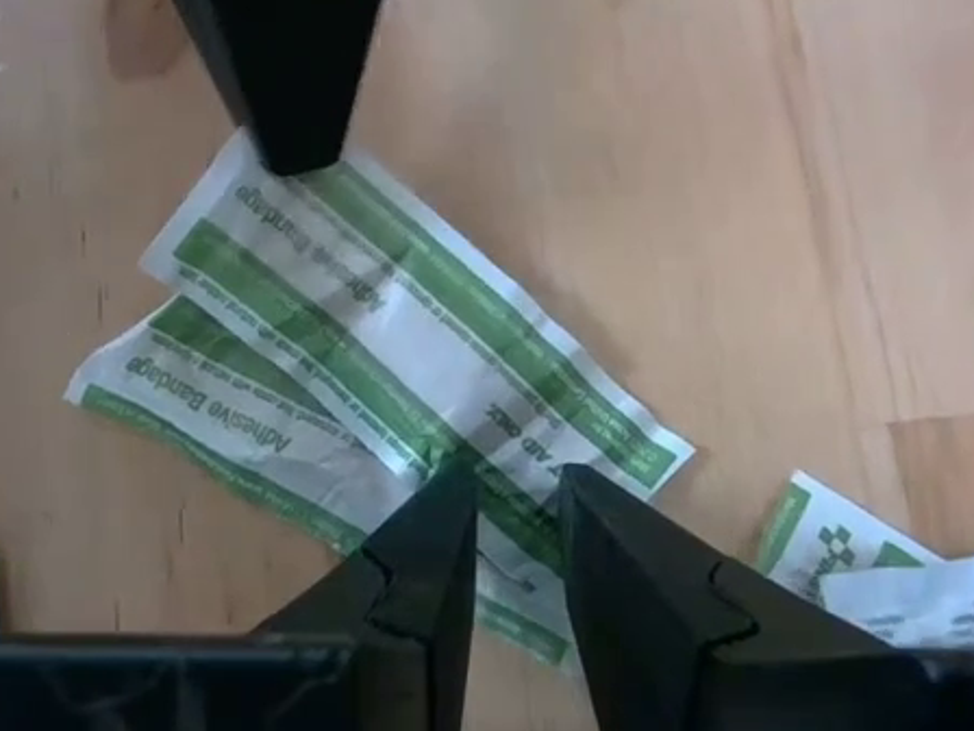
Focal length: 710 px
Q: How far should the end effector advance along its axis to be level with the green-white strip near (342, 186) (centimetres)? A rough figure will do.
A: 2 cm
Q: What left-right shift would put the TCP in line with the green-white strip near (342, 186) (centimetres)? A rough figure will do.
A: Left by 3 cm
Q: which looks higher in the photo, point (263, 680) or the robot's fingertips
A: The robot's fingertips
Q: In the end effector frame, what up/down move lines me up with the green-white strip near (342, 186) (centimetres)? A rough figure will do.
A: Up by 5 cm
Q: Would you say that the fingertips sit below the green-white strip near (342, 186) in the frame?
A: Yes
